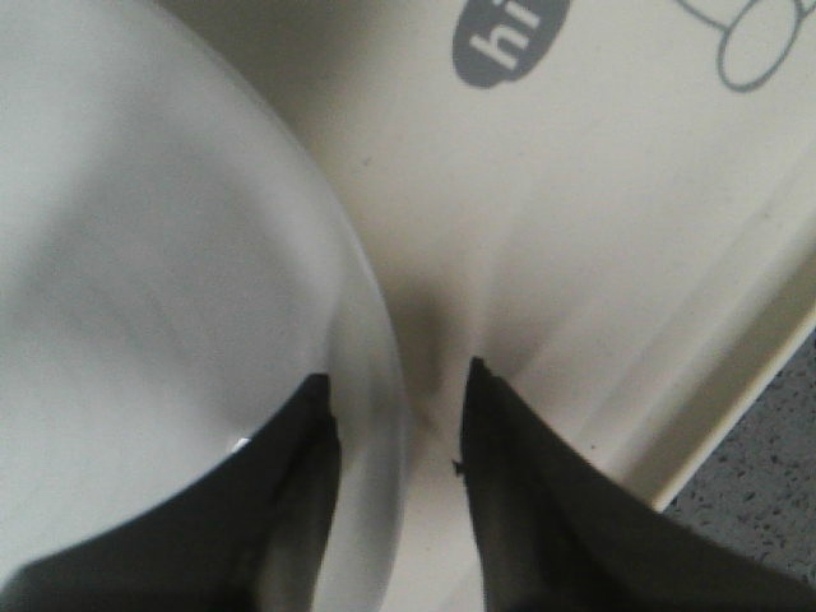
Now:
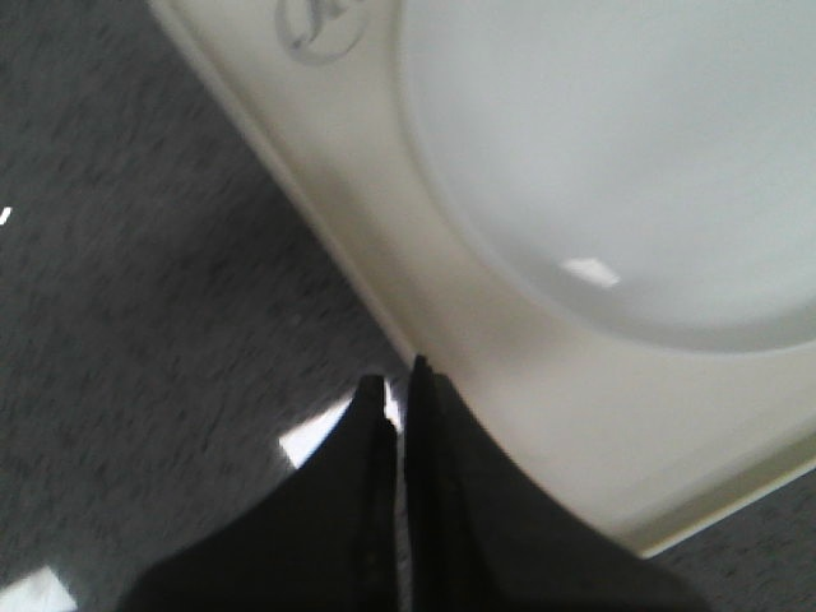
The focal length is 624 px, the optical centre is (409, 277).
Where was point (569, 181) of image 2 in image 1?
out of view
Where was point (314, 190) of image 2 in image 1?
out of view
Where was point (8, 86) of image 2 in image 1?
out of view
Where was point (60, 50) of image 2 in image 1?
out of view
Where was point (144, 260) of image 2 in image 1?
out of view
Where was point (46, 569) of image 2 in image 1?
out of view
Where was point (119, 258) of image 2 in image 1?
out of view
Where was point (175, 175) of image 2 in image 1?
out of view
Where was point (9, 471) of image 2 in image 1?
out of view
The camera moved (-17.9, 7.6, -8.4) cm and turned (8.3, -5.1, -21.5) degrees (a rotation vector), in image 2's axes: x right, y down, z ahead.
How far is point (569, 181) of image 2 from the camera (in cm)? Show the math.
Match in image 1: out of view, so can't triangulate
Depth: about 21.0 cm
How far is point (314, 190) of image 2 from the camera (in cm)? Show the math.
Match in image 1: out of view, so can't triangulate
Depth: about 20.9 cm
